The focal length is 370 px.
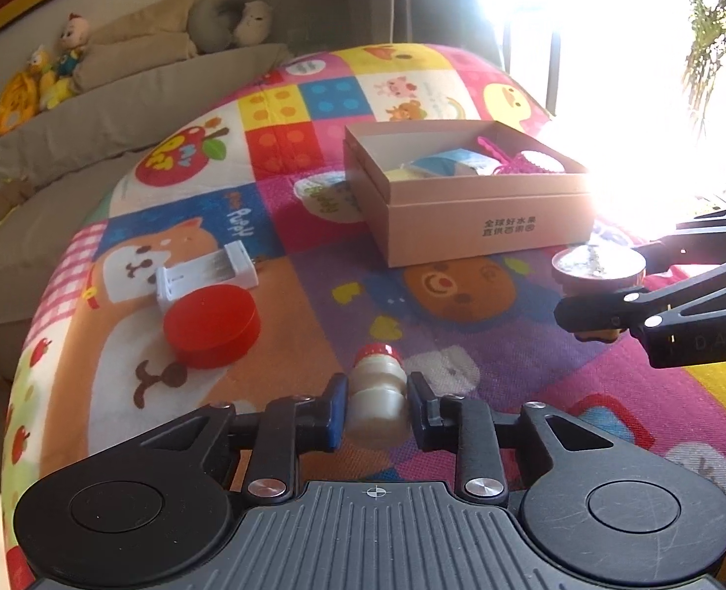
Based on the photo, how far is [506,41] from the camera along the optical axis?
8.361 feet

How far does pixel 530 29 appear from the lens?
2.217m

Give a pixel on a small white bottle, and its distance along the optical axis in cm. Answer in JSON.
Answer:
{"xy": [376, 400], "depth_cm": 12.6}

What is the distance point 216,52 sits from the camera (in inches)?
38.03

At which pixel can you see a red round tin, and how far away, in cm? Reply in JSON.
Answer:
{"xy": [211, 324], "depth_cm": 21.2}

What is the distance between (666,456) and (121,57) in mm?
1523

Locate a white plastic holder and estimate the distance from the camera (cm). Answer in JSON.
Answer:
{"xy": [206, 274], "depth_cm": 26.3}

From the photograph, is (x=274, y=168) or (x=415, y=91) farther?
(x=415, y=91)

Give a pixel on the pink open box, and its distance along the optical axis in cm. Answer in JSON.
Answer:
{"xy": [482, 232], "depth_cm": 27.1}

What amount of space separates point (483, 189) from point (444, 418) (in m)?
0.197

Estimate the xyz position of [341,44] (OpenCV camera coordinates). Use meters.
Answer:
(-0.080, -0.845, 1.034)

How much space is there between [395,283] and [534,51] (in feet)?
10.402

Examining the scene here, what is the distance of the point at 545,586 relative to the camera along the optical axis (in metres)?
0.035

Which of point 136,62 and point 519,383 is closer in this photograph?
point 519,383

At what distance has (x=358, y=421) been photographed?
12.2cm

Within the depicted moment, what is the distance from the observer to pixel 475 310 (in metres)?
0.237

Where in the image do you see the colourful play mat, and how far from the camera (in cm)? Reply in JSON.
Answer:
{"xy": [472, 341], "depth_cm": 21.6}

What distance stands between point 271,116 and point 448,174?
29.9 centimetres

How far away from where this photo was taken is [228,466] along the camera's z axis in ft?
0.255

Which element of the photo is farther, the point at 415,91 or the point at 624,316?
the point at 415,91

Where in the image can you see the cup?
(598,264)

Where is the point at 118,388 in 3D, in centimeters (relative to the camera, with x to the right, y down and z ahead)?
(-15.2, 5.8, 18.7)

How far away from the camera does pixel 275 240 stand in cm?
32.1
